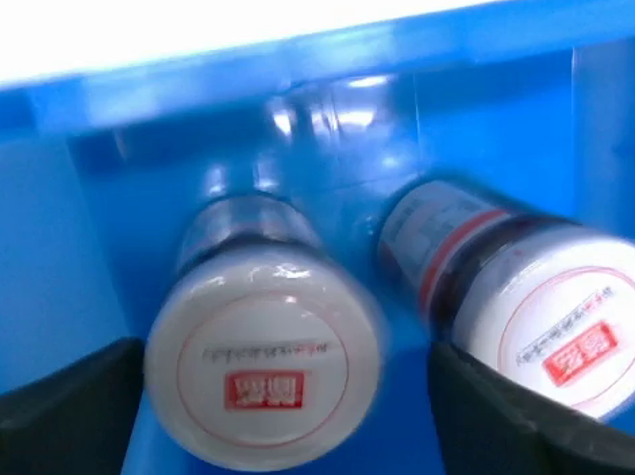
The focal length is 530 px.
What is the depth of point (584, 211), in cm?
24.1
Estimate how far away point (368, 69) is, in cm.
11.1
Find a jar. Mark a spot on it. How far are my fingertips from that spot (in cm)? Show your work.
Where the fingertips would meet: at (282, 352), depth ≈ 14.9 cm
Jar: at (265, 382), depth ≈ 13.8 cm
Ahead = object depth - fingertip depth = 13.8 - 14.9 = -1.1 cm
Right of the fingertips ≈ -0.4 cm
Down from the fingertips ≈ 0.7 cm
Straight-line distance = √(ahead² + right² + down²) = √((-1.1)² + (-0.4)² + 0.7²) = 1.4 cm
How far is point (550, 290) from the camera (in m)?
0.142
